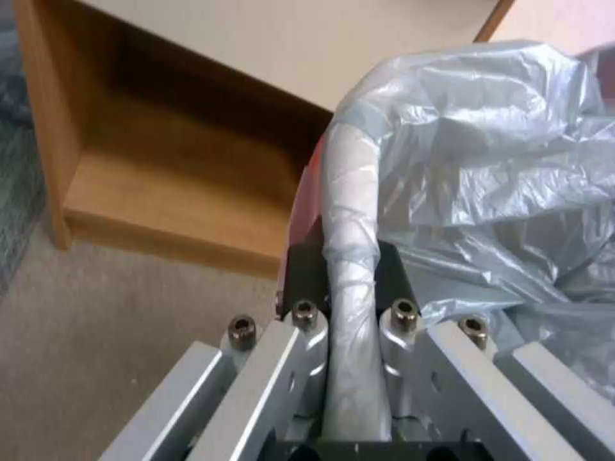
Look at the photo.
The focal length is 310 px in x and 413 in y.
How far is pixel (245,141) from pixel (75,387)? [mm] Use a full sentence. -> distance from pixel (245,141) to pixel (75,387) is roughly 372 millimetres
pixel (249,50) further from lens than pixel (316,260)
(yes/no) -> yes
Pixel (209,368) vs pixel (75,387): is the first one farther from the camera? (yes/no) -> no
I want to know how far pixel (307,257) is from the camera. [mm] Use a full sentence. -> Along the camera's viewing axis, pixel (307,257) is 123 millimetres out.
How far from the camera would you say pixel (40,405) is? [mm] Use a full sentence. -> In camera coordinates, pixel (40,405) has a depth of 341 millimetres.
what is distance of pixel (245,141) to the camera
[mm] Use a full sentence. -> Pixel (245,141) is at a depth of 576 millimetres.
